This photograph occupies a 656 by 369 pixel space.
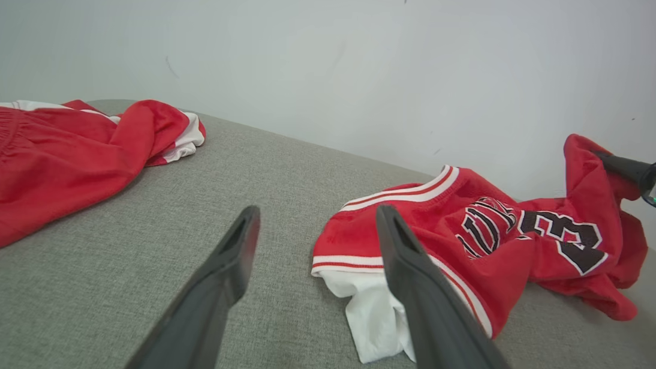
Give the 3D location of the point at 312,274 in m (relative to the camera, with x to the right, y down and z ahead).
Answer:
(-0.011, 0.064, 0.200)

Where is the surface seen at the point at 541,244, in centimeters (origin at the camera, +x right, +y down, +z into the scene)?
(18.7, 5.3, 25.2)

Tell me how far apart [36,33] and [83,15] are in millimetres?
107

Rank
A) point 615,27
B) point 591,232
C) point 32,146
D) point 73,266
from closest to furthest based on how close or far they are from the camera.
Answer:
1. point 73,266
2. point 32,146
3. point 591,232
4. point 615,27

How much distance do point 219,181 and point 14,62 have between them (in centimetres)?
61.5

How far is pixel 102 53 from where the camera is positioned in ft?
1.706

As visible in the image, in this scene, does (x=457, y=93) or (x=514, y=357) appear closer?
(x=514, y=357)

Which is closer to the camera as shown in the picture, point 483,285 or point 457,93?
point 483,285

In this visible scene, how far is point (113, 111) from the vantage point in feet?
1.203

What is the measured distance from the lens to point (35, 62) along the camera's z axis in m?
0.519

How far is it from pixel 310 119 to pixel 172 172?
0.366m

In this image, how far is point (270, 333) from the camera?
164mm

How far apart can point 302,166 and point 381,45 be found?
0.321 m

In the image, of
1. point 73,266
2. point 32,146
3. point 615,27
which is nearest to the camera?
point 73,266

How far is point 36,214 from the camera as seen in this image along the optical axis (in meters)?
0.171

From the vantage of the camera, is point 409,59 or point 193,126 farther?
point 409,59

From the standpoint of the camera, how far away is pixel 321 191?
30.5 cm

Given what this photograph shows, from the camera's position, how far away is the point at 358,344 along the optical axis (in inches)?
6.67

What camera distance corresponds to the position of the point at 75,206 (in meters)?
0.188

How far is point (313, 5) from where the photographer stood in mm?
505

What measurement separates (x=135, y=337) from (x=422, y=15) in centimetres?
59.3

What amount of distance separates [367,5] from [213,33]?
0.898ft

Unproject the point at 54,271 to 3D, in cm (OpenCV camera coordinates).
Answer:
(-16.4, 5.2, 15.5)
